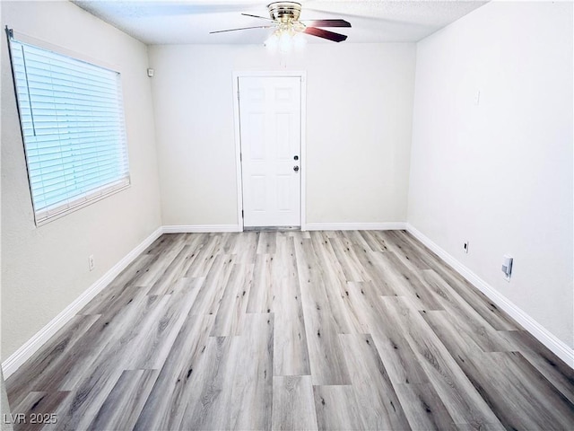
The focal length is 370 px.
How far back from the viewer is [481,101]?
10.6ft

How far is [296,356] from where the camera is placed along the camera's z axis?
2375 mm

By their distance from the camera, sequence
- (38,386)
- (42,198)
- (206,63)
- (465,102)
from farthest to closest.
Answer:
(206,63) → (465,102) → (42,198) → (38,386)

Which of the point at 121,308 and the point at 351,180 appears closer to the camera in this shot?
the point at 121,308

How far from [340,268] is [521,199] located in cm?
174

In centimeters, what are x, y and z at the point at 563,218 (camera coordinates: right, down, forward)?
(173, 2, 231)

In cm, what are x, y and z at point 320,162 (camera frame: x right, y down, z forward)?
(45, -71, 500)

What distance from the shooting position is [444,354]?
7.79 ft

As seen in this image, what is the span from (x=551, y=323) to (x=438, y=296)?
2.83 ft

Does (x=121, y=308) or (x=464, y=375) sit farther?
(x=121, y=308)

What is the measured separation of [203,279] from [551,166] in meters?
2.94

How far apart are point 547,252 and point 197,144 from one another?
399cm

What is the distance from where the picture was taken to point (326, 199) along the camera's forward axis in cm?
512

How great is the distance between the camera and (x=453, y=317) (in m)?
2.82

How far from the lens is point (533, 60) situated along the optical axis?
256 cm

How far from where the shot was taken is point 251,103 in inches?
191

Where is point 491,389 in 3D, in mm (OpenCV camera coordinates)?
(1137, 967, 2061)

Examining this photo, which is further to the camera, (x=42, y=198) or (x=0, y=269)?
(x=42, y=198)

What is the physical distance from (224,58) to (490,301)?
3985 millimetres

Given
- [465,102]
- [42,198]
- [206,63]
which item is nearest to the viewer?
[42,198]

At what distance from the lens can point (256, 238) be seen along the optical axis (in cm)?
488

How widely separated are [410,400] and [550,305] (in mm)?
1229

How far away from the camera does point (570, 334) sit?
226cm
